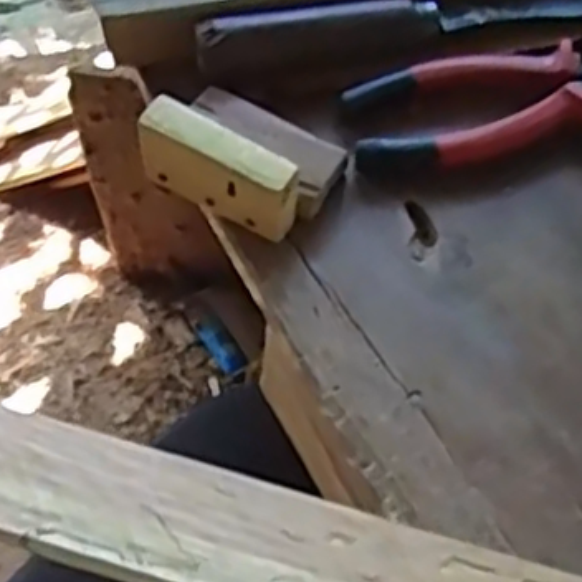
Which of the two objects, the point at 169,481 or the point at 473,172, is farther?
the point at 473,172

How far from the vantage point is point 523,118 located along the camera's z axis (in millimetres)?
494

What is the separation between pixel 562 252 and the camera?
18.35 inches

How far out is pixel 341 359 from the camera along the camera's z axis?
44.0 cm

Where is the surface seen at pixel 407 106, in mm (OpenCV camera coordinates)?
(61, -96, 499)

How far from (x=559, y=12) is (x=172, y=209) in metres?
0.738

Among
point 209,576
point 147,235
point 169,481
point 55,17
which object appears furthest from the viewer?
point 55,17

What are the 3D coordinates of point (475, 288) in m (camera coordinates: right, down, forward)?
(0.088, -0.001, 0.462)

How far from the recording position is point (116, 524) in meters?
0.368

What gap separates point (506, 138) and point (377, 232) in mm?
85

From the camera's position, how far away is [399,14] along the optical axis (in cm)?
51.0

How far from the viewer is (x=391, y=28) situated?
20.04 inches

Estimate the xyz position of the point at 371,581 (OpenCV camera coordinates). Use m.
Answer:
(0.030, 0.107, 0.366)

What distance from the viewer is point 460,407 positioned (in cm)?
43.0

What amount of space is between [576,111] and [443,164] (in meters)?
0.079

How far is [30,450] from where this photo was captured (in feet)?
1.294

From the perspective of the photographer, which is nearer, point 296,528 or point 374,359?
point 296,528

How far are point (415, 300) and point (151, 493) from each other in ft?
0.504

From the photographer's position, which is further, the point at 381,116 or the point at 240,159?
the point at 381,116

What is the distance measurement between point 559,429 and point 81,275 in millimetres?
1075

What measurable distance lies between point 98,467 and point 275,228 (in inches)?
5.50

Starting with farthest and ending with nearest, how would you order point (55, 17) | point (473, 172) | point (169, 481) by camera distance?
point (55, 17) > point (473, 172) > point (169, 481)

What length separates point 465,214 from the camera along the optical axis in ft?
1.578
